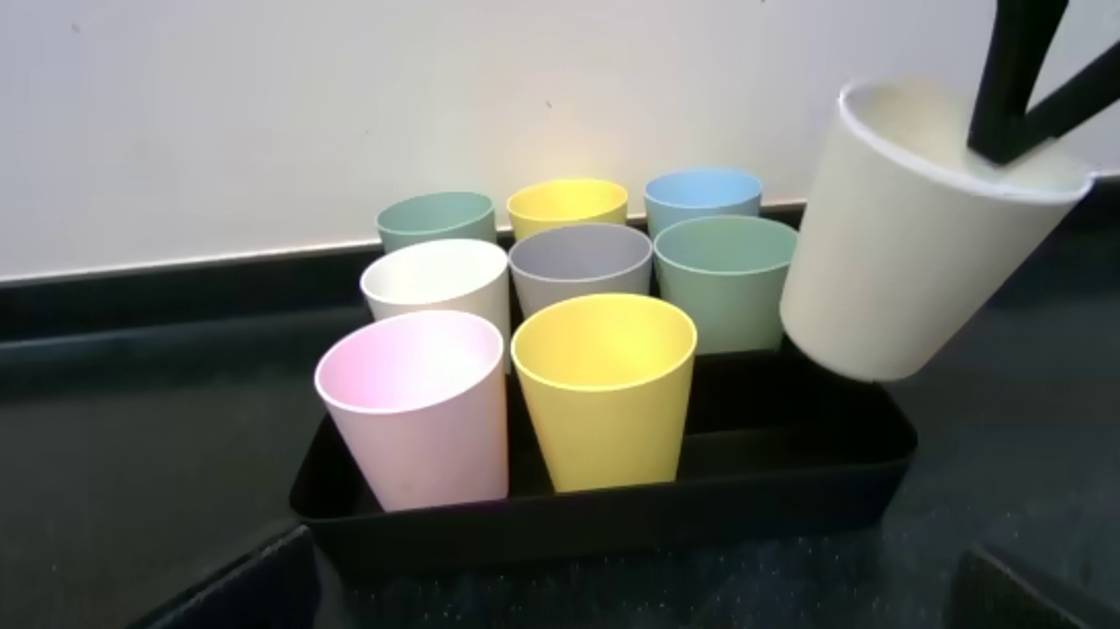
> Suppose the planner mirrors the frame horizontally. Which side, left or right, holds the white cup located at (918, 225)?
left
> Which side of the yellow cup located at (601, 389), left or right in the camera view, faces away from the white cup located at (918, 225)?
left
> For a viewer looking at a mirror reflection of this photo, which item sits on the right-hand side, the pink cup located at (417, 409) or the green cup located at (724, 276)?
the pink cup
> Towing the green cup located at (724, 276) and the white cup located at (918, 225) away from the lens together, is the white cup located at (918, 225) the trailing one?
yes
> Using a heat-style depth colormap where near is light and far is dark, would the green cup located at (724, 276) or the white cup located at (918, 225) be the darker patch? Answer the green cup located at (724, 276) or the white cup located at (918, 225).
the green cup
